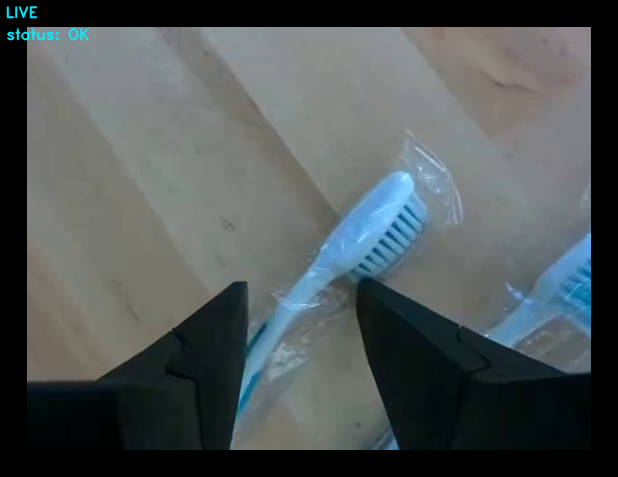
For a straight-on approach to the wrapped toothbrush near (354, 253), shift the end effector 9 millimeters to the right and 18 millimeters up.
